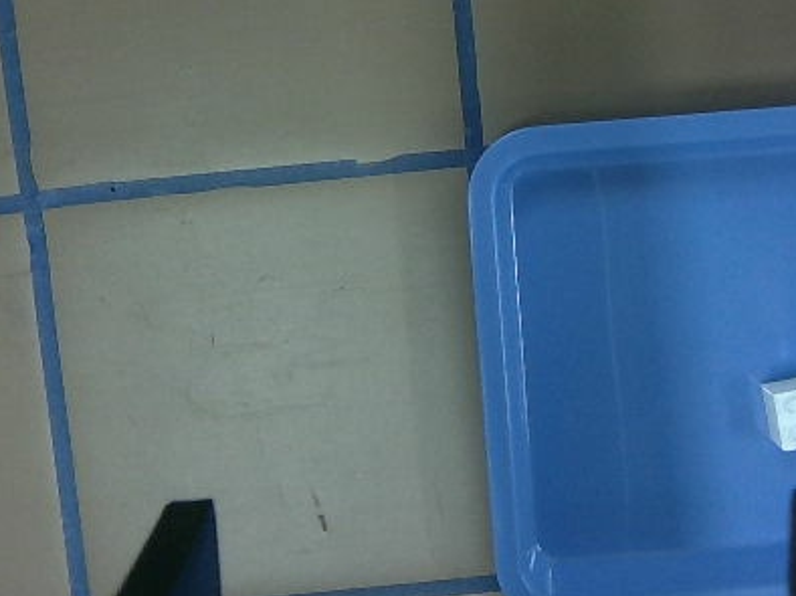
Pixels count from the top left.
How far forward along the gripper's axis does the blue tray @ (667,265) sit relative to the gripper's fingertips?

13.6 inches

Is the blue tray further left than the gripper is?

no

